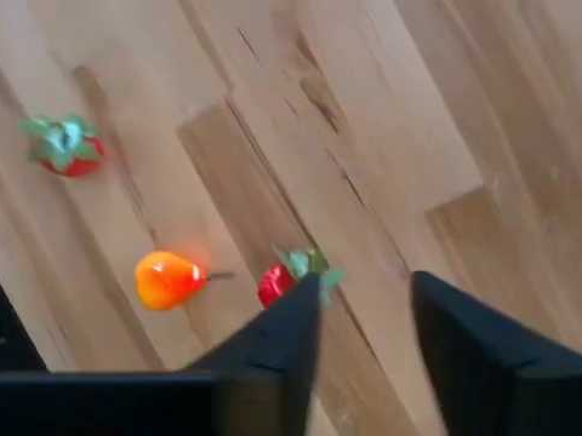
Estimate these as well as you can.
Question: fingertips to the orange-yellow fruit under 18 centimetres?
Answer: yes

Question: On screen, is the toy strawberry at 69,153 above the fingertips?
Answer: yes

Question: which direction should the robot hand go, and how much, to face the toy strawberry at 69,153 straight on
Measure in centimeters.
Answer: left: 14.9 centimetres, up: 1.6 centimetres

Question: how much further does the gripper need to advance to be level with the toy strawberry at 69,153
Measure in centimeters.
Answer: approximately 10.6 centimetres

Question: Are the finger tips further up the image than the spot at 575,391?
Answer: yes

